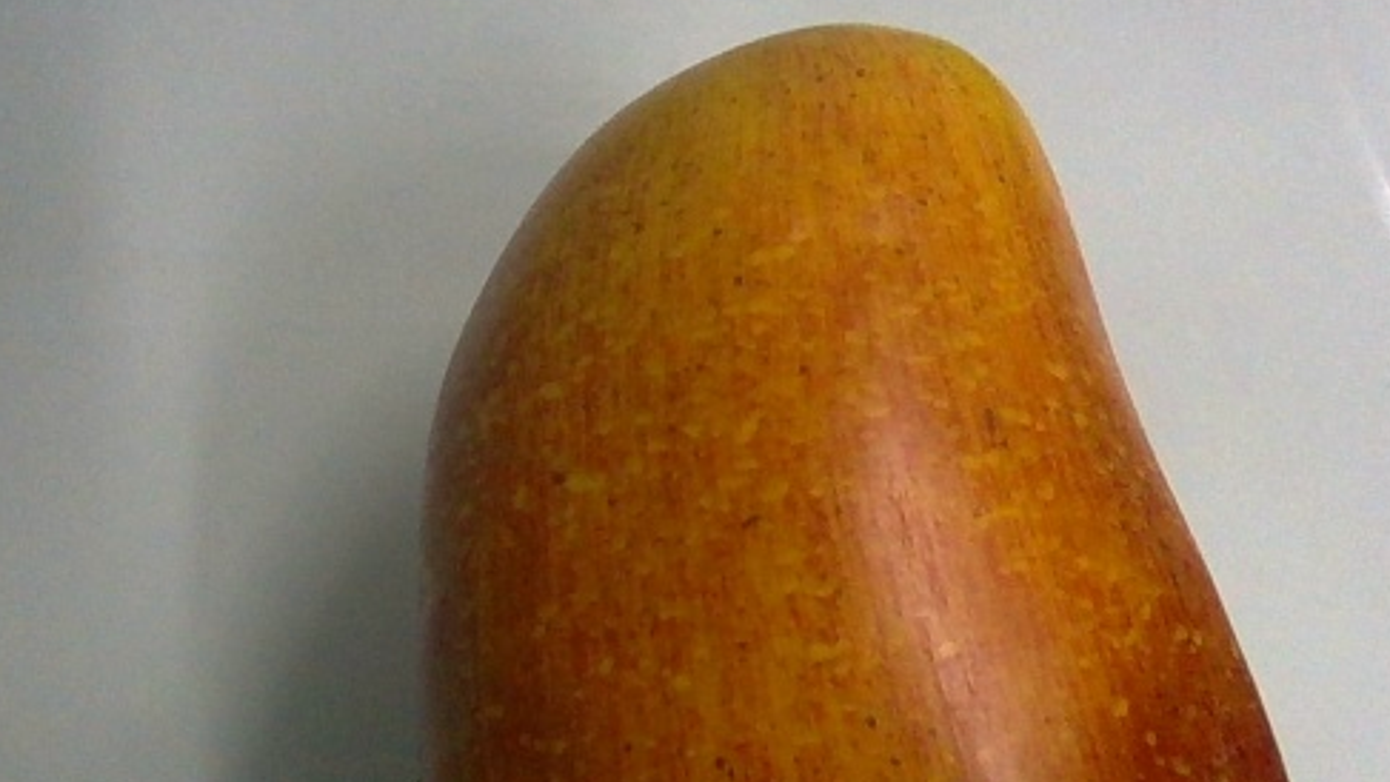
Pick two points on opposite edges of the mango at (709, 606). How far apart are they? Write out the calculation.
True size: about 4.9 cm
Opposite edges: (429, 606), (1220, 606)
Apparent size = 1220 - 429 = 791 px
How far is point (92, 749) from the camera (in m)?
0.11
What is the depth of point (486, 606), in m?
0.07
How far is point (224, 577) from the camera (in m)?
0.11
